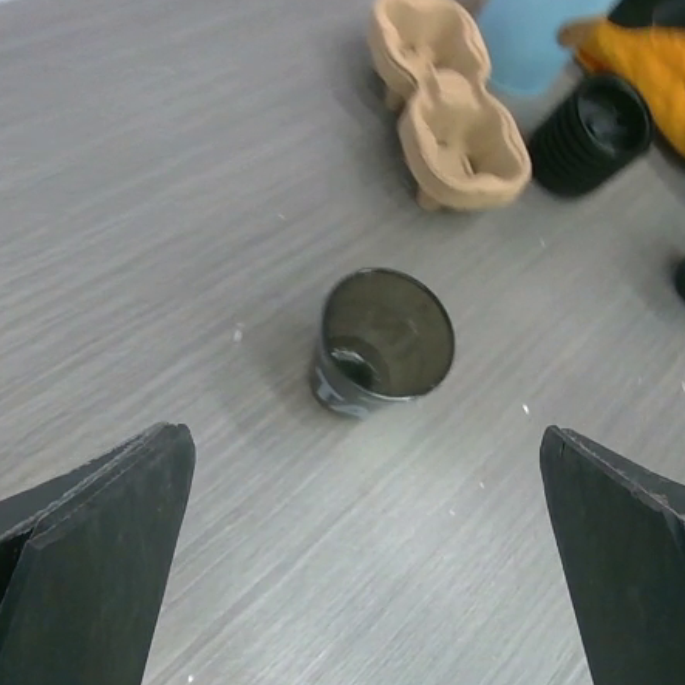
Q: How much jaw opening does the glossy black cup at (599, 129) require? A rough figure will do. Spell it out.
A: eight centimetres
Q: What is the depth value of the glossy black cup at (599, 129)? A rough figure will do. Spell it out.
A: fifty-seven centimetres
